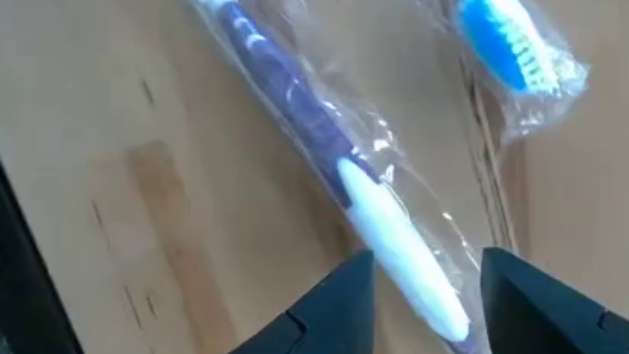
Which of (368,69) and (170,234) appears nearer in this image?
(368,69)

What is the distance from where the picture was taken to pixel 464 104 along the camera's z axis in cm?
12.7

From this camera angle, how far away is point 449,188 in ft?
0.432

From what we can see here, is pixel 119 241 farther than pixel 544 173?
Yes

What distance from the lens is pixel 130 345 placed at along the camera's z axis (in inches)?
6.33

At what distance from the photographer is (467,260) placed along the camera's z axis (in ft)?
0.442

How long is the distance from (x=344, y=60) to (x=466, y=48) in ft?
0.105

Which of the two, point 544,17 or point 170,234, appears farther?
point 170,234

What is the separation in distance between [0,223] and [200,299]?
0.207 feet

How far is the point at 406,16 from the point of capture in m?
0.126

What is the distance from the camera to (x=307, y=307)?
0.250ft

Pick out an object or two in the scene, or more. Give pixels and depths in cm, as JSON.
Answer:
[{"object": "wrapped toothbrush", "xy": [304, 122], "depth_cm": 13.2}]

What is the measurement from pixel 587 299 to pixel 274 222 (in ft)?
0.296

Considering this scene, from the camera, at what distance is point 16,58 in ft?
0.492

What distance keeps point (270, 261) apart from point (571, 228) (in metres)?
0.086

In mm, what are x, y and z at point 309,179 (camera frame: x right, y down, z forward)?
(-1, 1, 139)

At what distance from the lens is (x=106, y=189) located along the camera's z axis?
0.500ft

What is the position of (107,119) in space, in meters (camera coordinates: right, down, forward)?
(-0.057, -0.016, 0.148)
